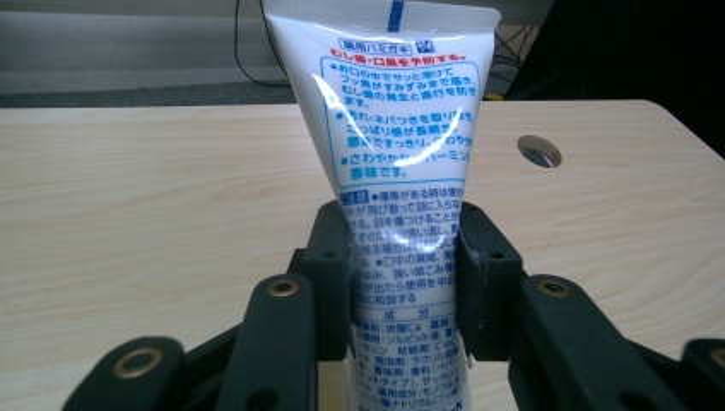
[INFO] depth reading for pixel 515,180: 354 mm
[INFO] pixel 587,175 distance from viewpoint: 377 mm
[INFO] 3D dist pixel 587,175 to pixel 515,180: 87 mm
[INFO] depth order pixel 595,16 vs pixel 554,369 - farther: pixel 595,16
[INFO] pixel 293,297 observed depth: 70 mm
[INFO] camera-nearest of pixel 710,237 and pixel 19,324: pixel 19,324
[INFO] pixel 595,16 distance from pixel 554,369: 1486 mm
